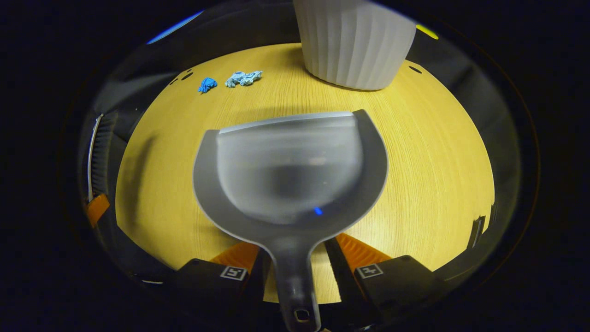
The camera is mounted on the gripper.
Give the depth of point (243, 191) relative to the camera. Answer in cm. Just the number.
16.4
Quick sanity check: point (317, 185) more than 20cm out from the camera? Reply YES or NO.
NO
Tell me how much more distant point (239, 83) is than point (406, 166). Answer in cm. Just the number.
8.6
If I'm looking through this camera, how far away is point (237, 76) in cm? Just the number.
22.6
